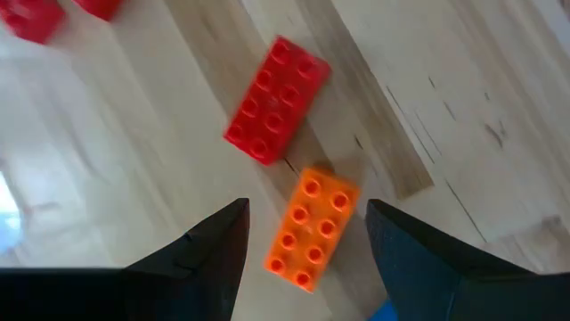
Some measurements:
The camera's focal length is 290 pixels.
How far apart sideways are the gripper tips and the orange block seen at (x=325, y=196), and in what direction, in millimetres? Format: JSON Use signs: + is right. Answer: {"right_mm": 10}
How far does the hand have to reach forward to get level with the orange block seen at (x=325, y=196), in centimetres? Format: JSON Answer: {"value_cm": 4.4}
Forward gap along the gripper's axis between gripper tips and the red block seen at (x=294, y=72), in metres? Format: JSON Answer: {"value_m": 0.061}
